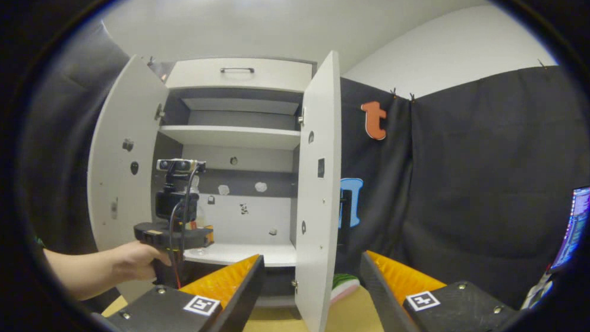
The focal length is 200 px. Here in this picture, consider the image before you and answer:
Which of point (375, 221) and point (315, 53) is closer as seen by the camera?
point (375, 221)

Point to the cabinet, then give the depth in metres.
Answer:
(237, 137), 0.619 metres

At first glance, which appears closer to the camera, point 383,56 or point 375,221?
point 375,221

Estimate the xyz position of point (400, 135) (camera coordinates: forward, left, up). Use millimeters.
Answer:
(1077, -674, 237)

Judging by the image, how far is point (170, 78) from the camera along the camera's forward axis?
482 mm

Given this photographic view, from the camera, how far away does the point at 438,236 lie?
77.0 centimetres

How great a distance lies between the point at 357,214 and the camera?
96.9cm

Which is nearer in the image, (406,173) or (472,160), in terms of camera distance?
(472,160)

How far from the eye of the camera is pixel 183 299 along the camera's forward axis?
0.202 feet

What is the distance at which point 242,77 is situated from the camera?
549 mm

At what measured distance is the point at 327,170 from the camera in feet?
1.094

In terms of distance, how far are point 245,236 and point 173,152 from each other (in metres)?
0.501

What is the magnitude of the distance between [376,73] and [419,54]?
23.98 inches

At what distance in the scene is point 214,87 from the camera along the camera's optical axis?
538mm

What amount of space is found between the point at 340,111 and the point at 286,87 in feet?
1.072

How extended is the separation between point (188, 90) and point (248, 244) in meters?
0.706

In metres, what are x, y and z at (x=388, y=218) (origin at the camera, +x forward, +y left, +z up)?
(0.994, -0.558, -0.354)

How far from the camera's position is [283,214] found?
0.797 meters
